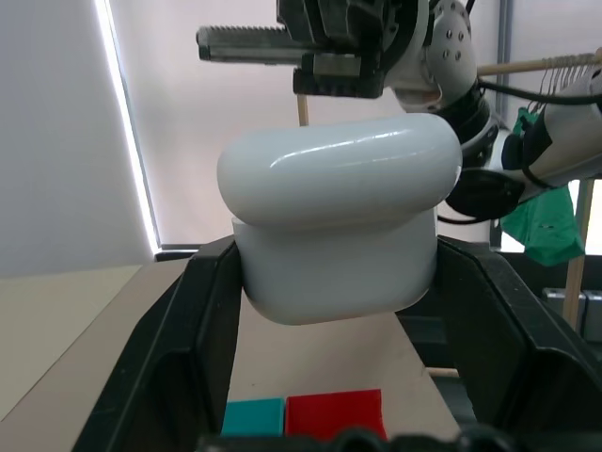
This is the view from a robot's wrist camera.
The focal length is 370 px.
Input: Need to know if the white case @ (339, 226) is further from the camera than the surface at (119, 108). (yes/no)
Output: No
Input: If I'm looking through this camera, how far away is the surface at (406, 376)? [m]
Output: 0.338 meters
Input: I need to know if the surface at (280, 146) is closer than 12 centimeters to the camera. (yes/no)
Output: Yes
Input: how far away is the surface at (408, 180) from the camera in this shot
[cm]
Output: 7.6 centimeters
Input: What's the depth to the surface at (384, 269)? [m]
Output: 0.091 meters
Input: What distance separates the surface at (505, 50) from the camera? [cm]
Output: 94.5 centimeters
